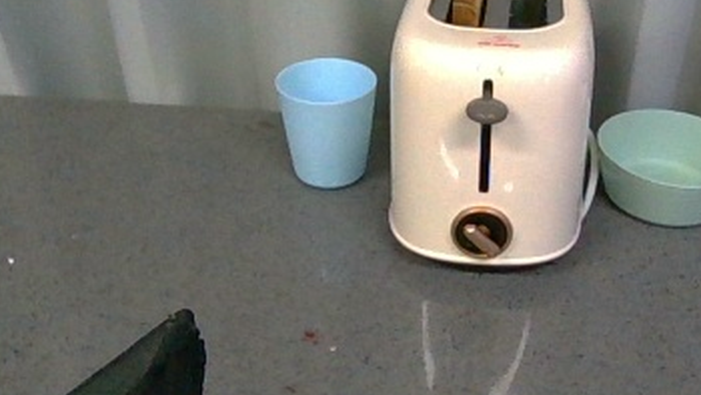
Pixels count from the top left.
Can you tell me the distance from the gripper's fingers to the toaster located at x=491, y=133? (Unit: cm) 38.9 cm
